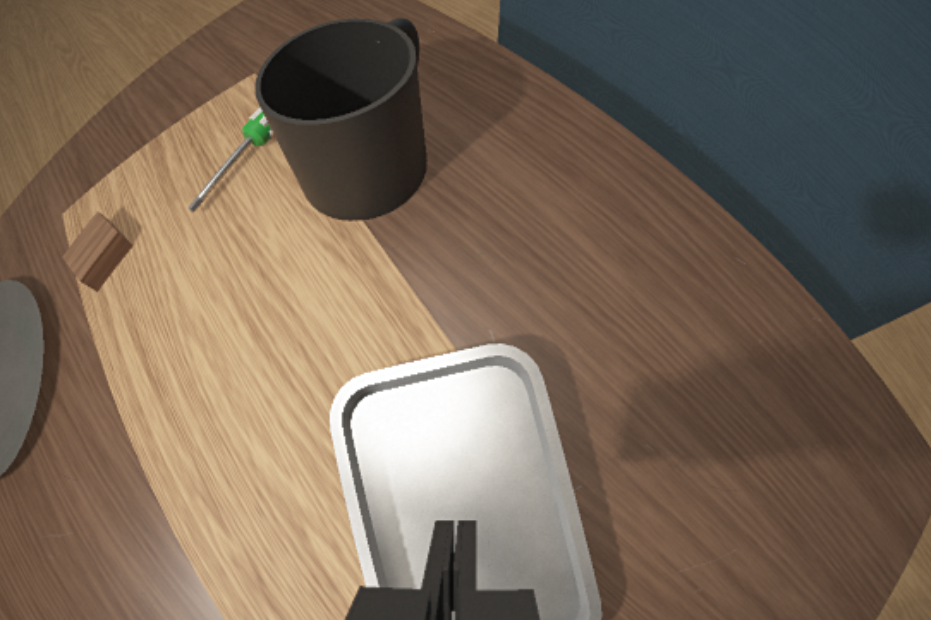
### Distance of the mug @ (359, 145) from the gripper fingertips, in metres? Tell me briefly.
Straight-line range from the fingertips to the mug @ (359, 145): 0.194 meters.

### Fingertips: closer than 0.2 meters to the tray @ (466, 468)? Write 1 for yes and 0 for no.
1

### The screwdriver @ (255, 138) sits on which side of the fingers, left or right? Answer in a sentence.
To center on the screwdriver @ (255, 138), the arm must translate left.

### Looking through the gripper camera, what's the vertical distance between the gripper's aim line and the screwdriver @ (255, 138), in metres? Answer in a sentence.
On the wrist cam picture, the screwdriver @ (255, 138) is away from where the fingers aim, vertically, by 0.202 meters up.

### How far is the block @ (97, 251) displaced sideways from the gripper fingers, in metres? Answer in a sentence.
Measured sideways from the fingers, the position of the block @ (97, 251) is 0.255 meters left.

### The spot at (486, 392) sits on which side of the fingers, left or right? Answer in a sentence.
Relative to the end effector, the spot at (486, 392) falls on the right.

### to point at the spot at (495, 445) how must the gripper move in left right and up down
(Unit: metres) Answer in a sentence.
The gripper is lined up with the spot at (495, 445) once it moves 0.016 meters right and 0.006 meters up.

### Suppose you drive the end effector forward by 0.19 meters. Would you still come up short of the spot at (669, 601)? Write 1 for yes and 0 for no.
0

